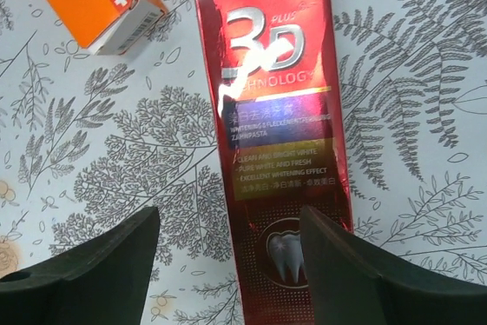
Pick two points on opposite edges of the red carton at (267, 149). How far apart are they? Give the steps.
Physical span ≈ 5.3 cm
Edge pixels: (221, 156), (344, 140)
Span in the image = √((344 − 221)² + (156 − 140)²) = 124 px
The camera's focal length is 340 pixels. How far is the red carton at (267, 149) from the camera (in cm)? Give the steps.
Distance from the camera = focal length × physical span ÷ span in the image = 340 × 5.3 ÷ 124 = 14.5 cm
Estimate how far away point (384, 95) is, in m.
0.173
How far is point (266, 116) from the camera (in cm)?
14.6
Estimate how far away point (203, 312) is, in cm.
21.5
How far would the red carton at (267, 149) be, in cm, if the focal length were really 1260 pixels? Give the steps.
Distance from the camera = focal length × physical span ÷ span in the image = 1260 × 5.3 ÷ 124 = 53.9 cm
